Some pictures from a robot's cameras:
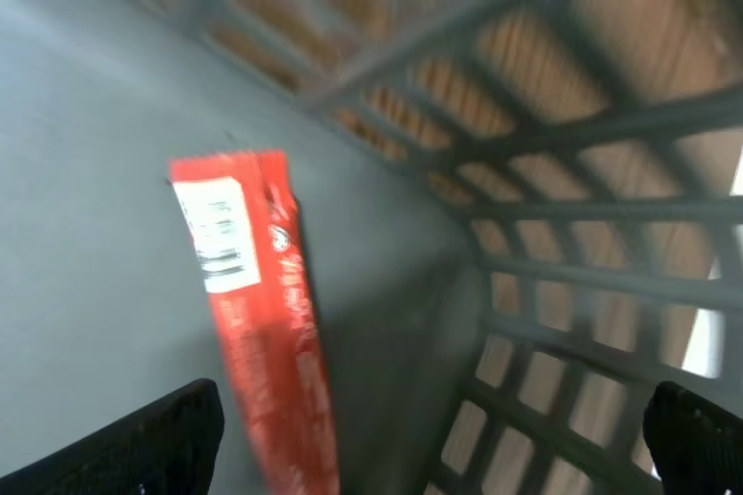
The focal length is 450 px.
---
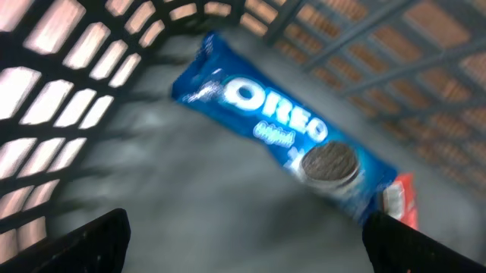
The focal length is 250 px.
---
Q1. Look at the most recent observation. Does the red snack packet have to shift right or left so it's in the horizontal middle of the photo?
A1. left

